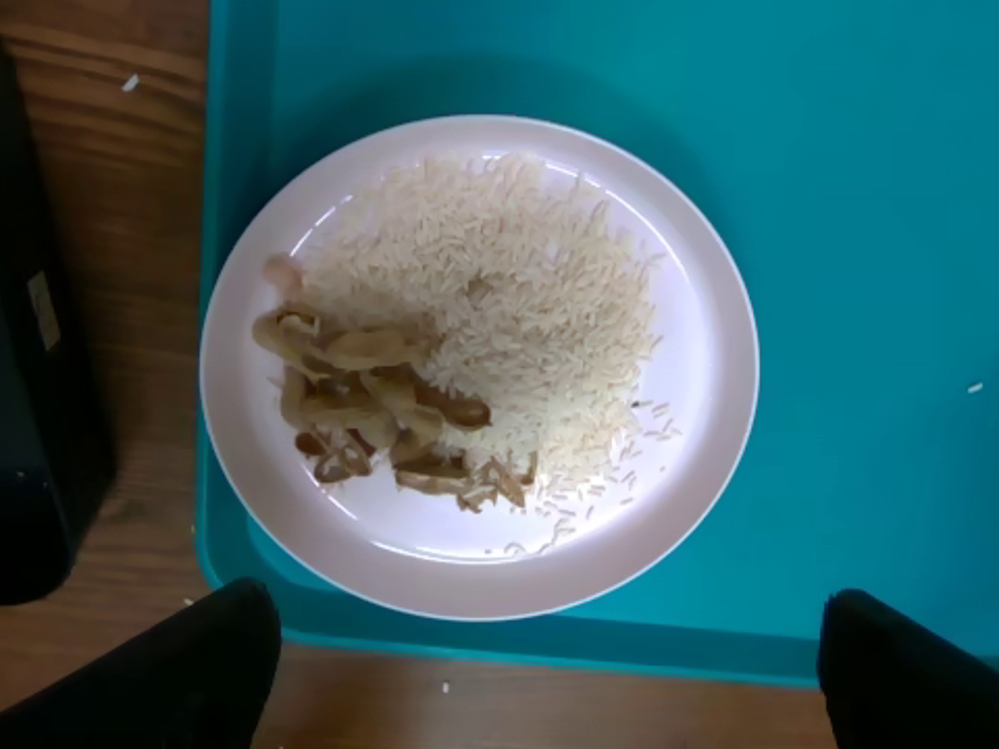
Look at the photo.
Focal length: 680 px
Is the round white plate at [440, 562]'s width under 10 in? yes
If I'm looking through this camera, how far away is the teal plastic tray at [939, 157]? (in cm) 22.8
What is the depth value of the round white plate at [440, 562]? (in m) 0.269
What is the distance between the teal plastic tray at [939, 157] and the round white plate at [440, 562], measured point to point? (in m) 0.234
